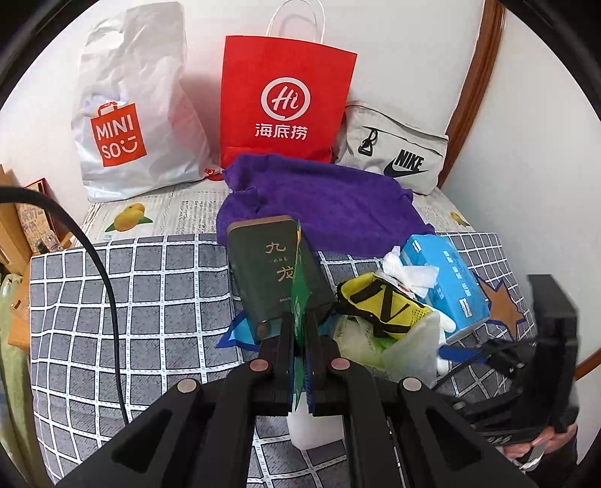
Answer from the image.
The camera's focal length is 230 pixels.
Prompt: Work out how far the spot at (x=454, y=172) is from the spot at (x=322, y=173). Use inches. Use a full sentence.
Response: The Euclidean distance from the spot at (x=454, y=172) to the spot at (x=322, y=173) measures 22.6 inches.

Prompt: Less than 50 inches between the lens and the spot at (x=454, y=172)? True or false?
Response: True

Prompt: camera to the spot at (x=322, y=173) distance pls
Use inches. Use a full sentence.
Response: The distance between the lens and the spot at (x=322, y=173) is 17.7 inches.

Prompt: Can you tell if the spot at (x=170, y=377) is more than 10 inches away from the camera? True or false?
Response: False

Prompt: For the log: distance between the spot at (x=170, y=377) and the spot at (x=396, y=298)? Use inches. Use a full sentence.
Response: The distance from the spot at (x=170, y=377) to the spot at (x=396, y=298) is 10.2 inches.

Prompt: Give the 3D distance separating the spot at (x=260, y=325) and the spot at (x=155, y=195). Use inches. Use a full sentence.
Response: The actual distance between the spot at (x=260, y=325) and the spot at (x=155, y=195) is close to 12.6 inches.

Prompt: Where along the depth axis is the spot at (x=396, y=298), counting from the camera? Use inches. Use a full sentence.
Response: The range from the camera to the spot at (x=396, y=298) is 9.8 inches.

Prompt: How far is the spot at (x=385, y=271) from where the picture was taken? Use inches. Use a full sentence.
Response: From the lens, the spot at (x=385, y=271) is about 12.5 inches away.

